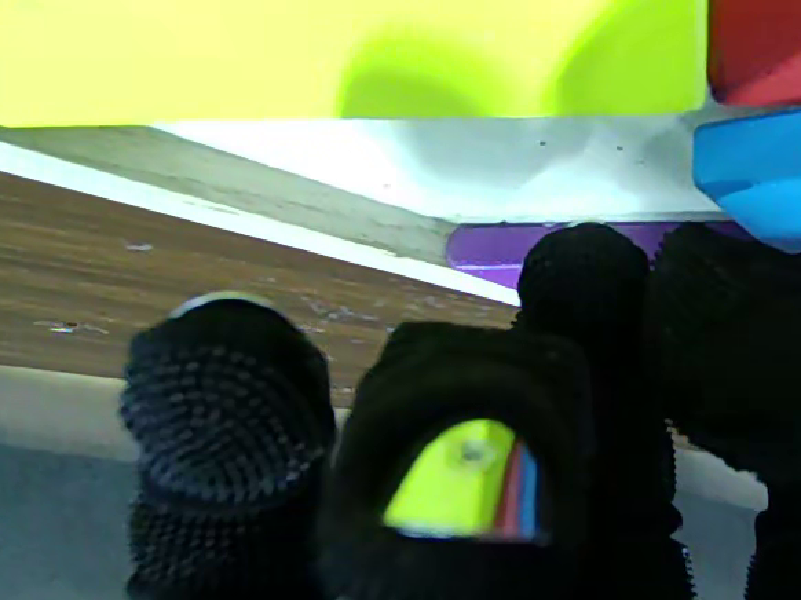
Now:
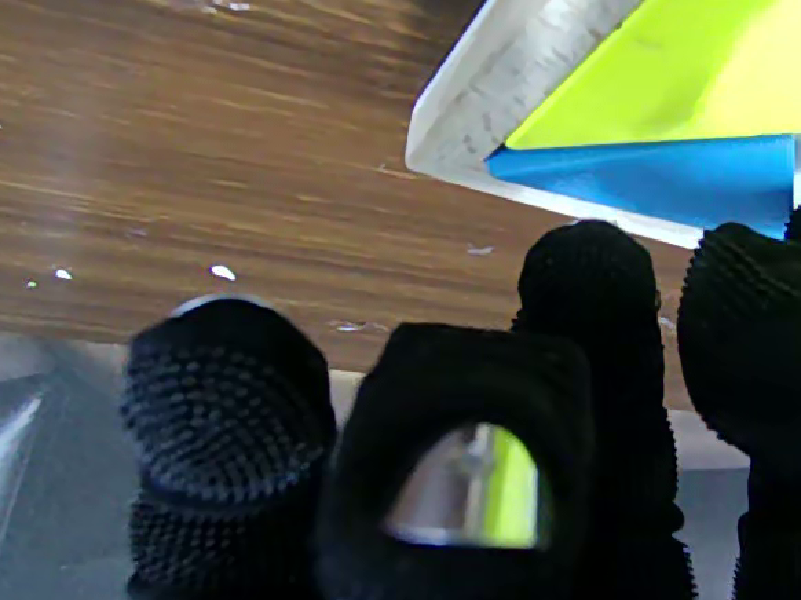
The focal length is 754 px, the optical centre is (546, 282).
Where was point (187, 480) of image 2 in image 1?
on the gripper
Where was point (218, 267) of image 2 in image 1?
out of view
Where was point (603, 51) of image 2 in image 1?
out of view
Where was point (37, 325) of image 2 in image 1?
out of view
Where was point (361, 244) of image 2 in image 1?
out of view
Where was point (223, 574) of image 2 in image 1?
on the gripper
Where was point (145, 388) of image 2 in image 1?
on the gripper
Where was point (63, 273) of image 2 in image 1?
out of view
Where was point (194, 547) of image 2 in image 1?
on the gripper
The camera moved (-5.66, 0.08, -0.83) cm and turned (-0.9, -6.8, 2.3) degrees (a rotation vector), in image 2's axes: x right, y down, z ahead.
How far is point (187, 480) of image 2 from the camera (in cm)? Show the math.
In image 1: it moves with the camera, so can't triangulate
Depth by eye: about 8.6 cm
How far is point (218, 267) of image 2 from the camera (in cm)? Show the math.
In image 1: out of view, so can't triangulate
Depth by eye: about 21.1 cm
